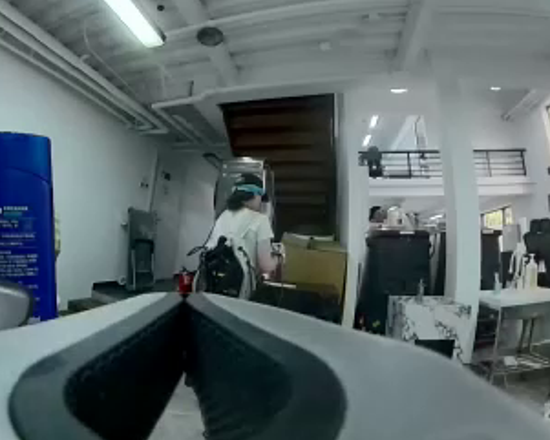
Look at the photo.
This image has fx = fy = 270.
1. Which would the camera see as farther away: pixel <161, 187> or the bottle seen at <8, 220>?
Looks like pixel <161, 187>.
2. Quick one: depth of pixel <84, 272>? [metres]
It's 2.74 m away.
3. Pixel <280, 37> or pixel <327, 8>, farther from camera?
Looks like pixel <280, 37>.
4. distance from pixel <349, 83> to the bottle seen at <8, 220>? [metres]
They're about 2.89 m apart.
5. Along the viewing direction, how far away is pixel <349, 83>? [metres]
Close to 2.53 m.
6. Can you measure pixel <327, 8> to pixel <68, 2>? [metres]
Somewhere around 2.17 m.
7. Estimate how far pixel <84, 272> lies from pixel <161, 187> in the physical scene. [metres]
1.78 m
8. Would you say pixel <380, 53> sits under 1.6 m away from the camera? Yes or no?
no
